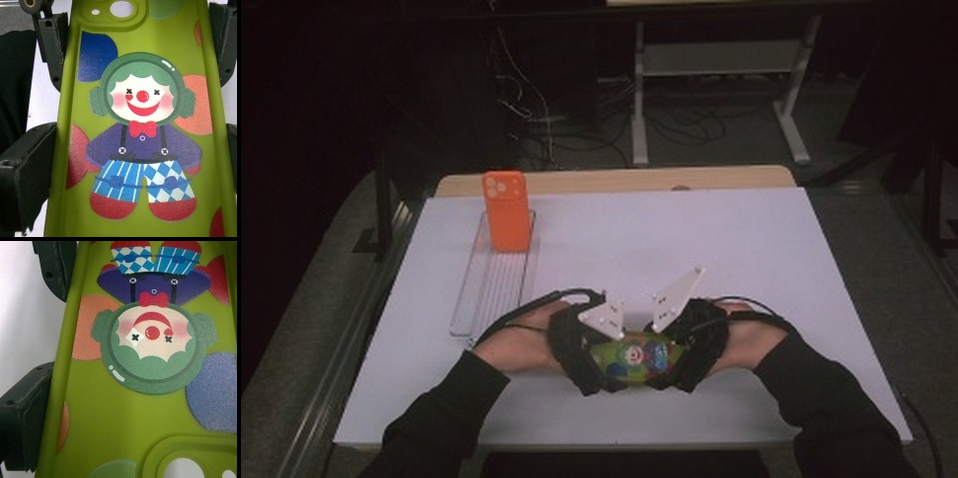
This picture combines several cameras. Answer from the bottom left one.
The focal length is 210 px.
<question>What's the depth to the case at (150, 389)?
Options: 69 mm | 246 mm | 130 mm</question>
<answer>69 mm</answer>
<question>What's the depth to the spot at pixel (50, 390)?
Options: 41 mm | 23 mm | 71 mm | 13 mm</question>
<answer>71 mm</answer>
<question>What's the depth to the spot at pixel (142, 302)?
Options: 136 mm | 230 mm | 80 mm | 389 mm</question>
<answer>80 mm</answer>
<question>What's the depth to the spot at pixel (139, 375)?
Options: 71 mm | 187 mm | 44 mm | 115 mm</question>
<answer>71 mm</answer>
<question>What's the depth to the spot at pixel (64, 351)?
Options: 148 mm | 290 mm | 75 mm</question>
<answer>75 mm</answer>
